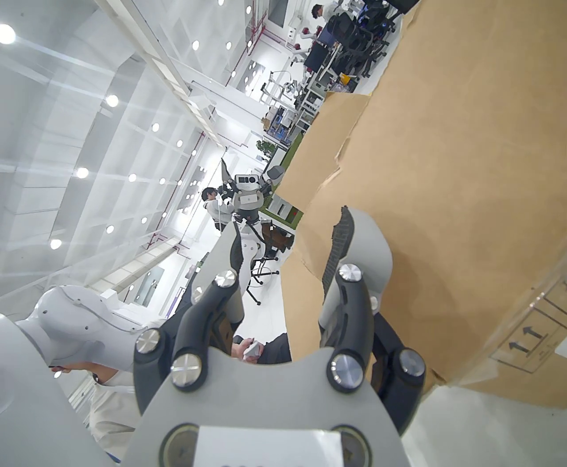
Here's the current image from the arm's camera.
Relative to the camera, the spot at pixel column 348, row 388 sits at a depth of 6 centimetres.
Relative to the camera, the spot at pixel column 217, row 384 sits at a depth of 6 centimetres.
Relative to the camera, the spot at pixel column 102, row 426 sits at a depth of 46 centimetres.
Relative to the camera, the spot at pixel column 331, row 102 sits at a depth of 39 centimetres.
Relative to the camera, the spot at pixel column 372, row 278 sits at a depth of 9 centimetres.
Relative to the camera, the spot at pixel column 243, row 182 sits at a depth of 50 centimetres.
